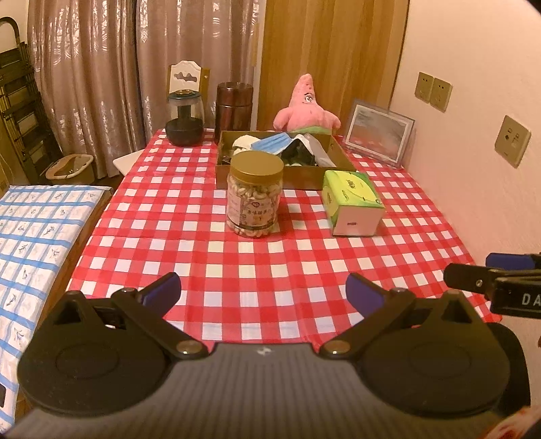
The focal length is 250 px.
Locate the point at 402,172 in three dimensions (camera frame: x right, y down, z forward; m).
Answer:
(0.451, -0.133, 0.719)

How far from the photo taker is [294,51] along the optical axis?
0.687 metres

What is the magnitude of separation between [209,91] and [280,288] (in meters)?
1.497

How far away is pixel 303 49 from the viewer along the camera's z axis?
68.4cm

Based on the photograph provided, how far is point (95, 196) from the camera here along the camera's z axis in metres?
0.924

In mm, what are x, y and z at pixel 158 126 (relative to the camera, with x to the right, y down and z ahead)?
(-743, -622, 1612)

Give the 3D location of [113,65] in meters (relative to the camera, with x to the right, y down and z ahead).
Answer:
(-1.009, -1.000, 1.260)

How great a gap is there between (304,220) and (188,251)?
9.29 inches

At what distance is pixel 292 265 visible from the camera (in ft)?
1.372

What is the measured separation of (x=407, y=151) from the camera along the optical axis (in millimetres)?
734

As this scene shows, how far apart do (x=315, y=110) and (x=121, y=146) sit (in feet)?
5.245

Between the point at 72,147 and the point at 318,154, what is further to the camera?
the point at 72,147

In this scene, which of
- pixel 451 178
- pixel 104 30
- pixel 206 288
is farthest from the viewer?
pixel 104 30

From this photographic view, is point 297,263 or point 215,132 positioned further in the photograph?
point 215,132

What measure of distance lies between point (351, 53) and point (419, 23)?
28.5 centimetres

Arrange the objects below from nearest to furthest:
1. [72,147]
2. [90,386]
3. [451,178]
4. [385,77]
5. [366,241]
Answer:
1. [90,386]
2. [366,241]
3. [451,178]
4. [385,77]
5. [72,147]

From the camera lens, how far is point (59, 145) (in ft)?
5.220

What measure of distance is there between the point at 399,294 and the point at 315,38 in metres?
0.832

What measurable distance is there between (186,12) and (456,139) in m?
1.555

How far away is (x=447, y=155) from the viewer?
1.779ft

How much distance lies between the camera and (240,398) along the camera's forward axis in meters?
0.042

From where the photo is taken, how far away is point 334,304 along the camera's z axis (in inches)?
14.19
